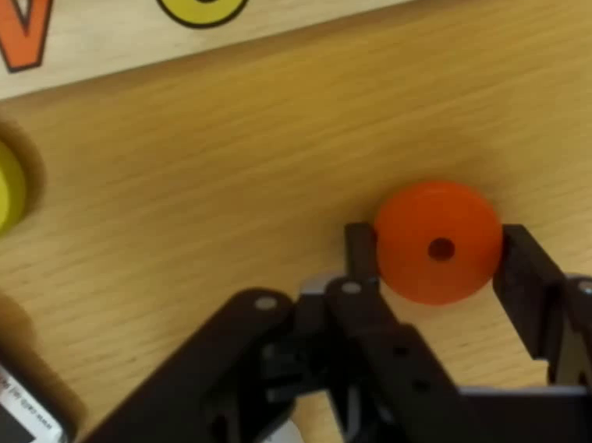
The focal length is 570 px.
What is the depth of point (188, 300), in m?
0.183
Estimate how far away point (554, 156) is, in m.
0.171
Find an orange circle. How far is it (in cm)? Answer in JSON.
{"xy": [436, 276], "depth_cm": 16.1}
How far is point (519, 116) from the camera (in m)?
0.167
